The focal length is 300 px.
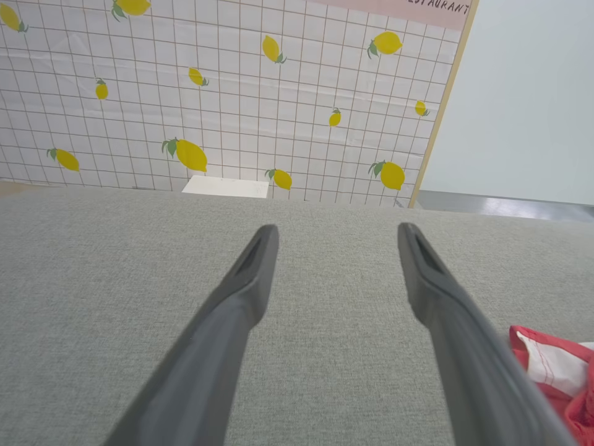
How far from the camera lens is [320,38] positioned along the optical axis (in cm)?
70.1

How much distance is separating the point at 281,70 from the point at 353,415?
75.2 centimetres

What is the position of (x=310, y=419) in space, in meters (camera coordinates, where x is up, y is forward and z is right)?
(-0.113, 0.175, 0.008)

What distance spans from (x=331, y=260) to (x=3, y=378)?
0.783ft

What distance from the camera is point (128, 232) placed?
0.310m

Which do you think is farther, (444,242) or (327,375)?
(444,242)

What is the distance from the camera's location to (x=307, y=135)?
0.832 meters

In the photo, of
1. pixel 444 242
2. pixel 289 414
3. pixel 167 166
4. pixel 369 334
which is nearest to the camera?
pixel 289 414

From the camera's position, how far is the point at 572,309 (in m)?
0.260

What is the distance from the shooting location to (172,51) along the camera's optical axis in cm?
71.7

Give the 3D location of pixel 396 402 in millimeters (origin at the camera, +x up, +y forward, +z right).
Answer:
(-111, 184, 62)

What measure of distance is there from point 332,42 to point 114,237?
658 millimetres

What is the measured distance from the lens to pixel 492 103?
945 millimetres

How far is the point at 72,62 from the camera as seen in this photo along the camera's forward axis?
0.730 m

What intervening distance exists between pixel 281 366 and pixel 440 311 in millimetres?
153

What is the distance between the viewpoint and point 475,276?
0.946 ft

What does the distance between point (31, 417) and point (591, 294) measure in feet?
1.513

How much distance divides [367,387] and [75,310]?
0.691 feet

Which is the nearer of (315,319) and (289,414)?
(289,414)

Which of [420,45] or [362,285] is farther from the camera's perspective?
[420,45]

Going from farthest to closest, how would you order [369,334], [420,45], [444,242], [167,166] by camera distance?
[167,166] > [420,45] > [444,242] > [369,334]

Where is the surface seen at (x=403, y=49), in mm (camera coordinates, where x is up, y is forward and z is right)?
(433, 710, 262)

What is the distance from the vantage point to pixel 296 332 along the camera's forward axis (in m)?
0.221
